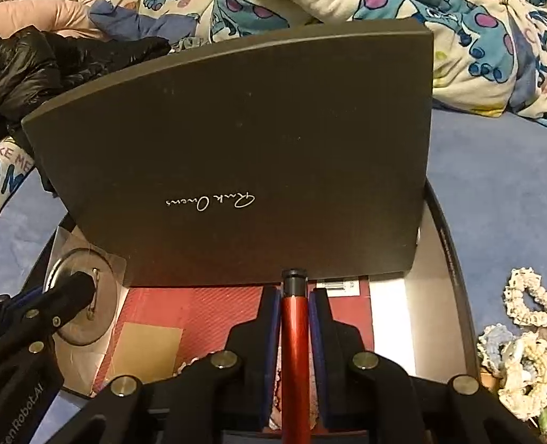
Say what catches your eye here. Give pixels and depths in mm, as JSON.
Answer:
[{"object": "black cap", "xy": [295, 284], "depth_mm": 119}]

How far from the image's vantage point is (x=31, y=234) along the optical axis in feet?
1.464

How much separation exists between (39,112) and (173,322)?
229 mm

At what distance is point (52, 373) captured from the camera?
3.61 inches

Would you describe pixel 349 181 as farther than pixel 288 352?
Yes

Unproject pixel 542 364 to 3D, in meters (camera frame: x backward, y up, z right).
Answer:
(-0.161, -0.109, 0.195)

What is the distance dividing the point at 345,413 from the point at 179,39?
1.225m

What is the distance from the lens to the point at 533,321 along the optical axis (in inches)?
8.29

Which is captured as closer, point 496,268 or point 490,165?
point 496,268

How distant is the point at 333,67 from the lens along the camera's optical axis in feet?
0.532

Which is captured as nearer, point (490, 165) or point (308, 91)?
point (308, 91)

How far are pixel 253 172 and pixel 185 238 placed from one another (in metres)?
0.095

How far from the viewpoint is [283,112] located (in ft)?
0.606

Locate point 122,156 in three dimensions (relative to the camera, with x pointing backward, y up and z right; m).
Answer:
(-0.216, 0.047, -0.111)

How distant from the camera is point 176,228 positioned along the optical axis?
26.4cm

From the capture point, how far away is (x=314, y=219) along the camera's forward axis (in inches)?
9.57

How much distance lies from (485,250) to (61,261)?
0.377 m

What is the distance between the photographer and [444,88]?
47.9 cm
